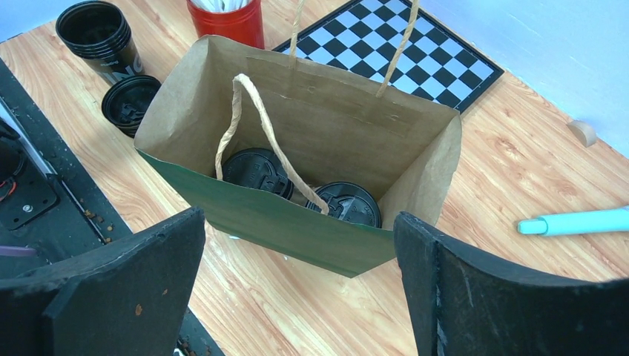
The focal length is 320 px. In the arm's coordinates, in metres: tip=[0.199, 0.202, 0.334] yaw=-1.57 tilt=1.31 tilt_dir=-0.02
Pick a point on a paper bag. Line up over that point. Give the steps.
Paper bag: at (366, 135)
Spot straight below the gripper: (287, 285)
Error right in the image ≈ 0.070 m
Error up in the image ≈ 0.122 m
Image right, in the arm's axes = (cos(yaw), sin(yaw)) = (cos(-1.57), sin(-1.57)) = (0.001, -1.000)
Image up, in the arm's axes = (-sin(yaw), cos(yaw)) = (1.000, 0.001)
Move = error right × image right + error up × image up = 0.070 × (0.001, -1.000) + 0.122 × (1.000, 0.001) = (0.122, -0.070) m
Goal = tip + move = (0.199, 0.202) + (0.122, -0.070) = (0.321, 0.132) m
Length of the move = √(0.122² + (-0.070)²) = 0.141 m
Lined up already (within 0.02 m)? 0.141 ≥ 0.02, so no
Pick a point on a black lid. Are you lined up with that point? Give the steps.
Black lid: at (352, 204)
Spot straight below the gripper: (287, 285)
Error right in the image ≈ 0.070 m
Error up in the image ≈ 0.078 m
Image right, in the arm's axes = (cos(yaw), sin(yaw)) = (cos(-1.57), sin(-1.57)) = (0.001, -1.000)
Image up, in the arm's axes = (-sin(yaw), cos(yaw)) = (1.000, 0.001)
Move = error right × image right + error up × image up = 0.070 × (0.001, -1.000) + 0.078 × (1.000, 0.001) = (0.078, -0.070) m
Goal = tip + move = (0.199, 0.202) + (0.078, -0.070) = (0.277, 0.132) m
Length of the move = √(0.078² + (-0.070)²) = 0.105 m
Lined up (within 0.02 m)? 0.105 ≥ 0.02, so no
